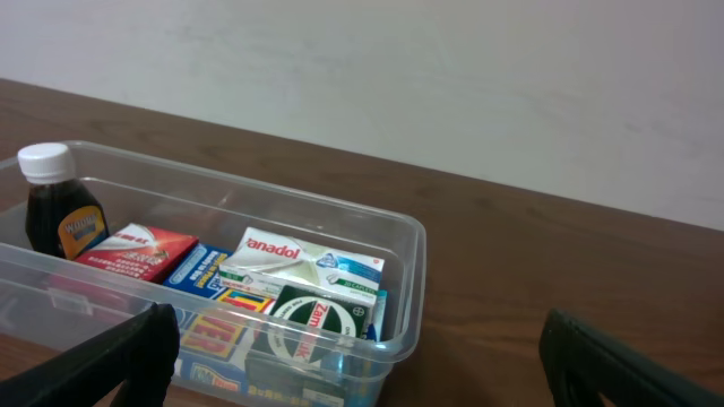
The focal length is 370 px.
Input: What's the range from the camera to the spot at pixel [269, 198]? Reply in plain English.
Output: Along the camera's viewing axis, the spot at pixel [269, 198] is 30.5 cm out.
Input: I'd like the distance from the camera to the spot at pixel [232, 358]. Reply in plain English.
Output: The spot at pixel [232, 358] lies at roughly 21.5 cm from the camera.
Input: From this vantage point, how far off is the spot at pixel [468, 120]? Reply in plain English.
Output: From where the picture was taken, the spot at pixel [468, 120] is about 56.7 cm away.
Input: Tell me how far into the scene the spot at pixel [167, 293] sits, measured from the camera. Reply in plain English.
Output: In camera coordinates, the spot at pixel [167, 293] has a depth of 19.9 cm.
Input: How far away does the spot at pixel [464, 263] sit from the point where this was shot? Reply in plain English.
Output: Looking through the camera, the spot at pixel [464, 263] is about 40.7 cm away.
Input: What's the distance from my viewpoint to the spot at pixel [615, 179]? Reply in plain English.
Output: The spot at pixel [615, 179] is at a depth of 57.3 cm.
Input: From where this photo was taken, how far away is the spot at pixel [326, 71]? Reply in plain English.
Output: In this image, the depth of the spot at pixel [326, 71] is roughly 57.2 cm.
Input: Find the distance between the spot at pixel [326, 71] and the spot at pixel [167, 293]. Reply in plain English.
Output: As the crow flies, the spot at pixel [326, 71] to the spot at pixel [167, 293] is 45.4 cm.
